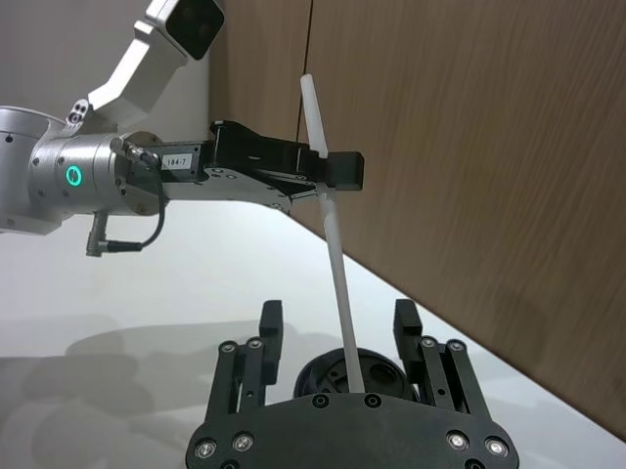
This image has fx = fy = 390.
sensor-to-spot at 194,203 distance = 702 mm
real distance the spot at 350,284 to the spot at 59,420 = 372 mm
farther item, the spot at 350,284 vs the spot at 79,357 = The spot at 350,284
